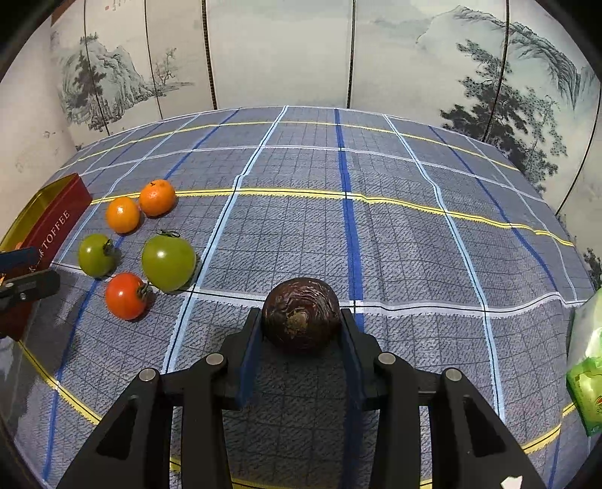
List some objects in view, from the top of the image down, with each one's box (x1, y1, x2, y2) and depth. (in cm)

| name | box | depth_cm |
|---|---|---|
| small orange mandarin | [138, 179, 176, 217] | 17.6 |
| small orange mandarin | [105, 197, 140, 234] | 16.0 |
| green tomato | [142, 231, 196, 292] | 12.0 |
| red tomato | [105, 272, 148, 320] | 11.1 |

